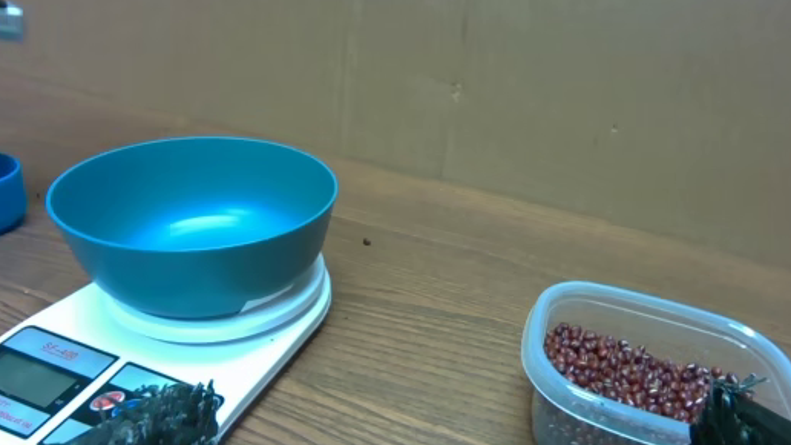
Should the camera swing right or left to carry the display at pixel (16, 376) away from the centre of the view?
(A) left
(B) right
Answer: B
Going by the picture, should the display be shifted left or right to make it less off-centre?
(A) right
(B) left
Answer: A
